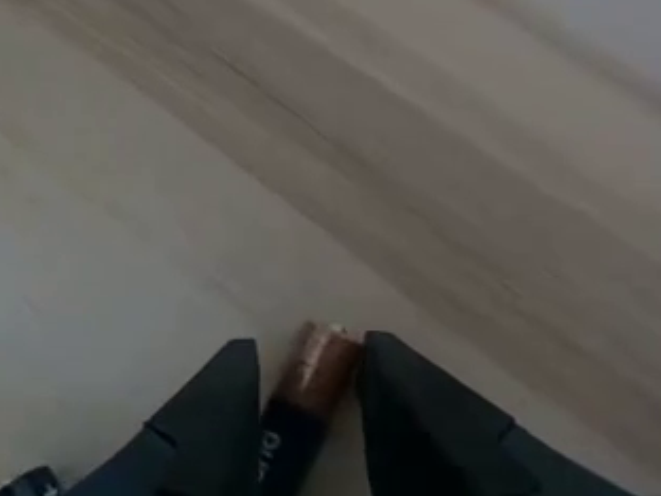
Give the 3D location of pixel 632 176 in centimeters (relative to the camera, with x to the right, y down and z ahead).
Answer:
(4.9, -1.2, 12.1)

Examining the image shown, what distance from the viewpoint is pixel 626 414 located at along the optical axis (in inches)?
4.52

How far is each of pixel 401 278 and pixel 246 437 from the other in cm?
4.7

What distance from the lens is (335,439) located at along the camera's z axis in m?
0.113

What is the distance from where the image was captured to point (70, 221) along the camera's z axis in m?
0.119

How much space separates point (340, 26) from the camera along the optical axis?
0.125 m

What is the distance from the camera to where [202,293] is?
11.7 cm

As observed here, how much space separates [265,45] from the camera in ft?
0.408

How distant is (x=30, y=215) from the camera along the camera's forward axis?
0.391 feet

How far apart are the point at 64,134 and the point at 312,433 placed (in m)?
0.069

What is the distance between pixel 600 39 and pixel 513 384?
0.060 m

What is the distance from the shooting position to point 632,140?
0.399 feet

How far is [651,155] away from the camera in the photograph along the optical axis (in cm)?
12.1

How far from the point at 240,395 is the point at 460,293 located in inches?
1.93

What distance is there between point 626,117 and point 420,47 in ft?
0.117

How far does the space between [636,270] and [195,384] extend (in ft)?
0.245

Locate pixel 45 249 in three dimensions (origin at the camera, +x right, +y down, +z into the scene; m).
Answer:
(-0.051, 0.000, 0.118)

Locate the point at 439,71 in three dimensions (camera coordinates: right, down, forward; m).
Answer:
(0.018, -0.031, 0.123)
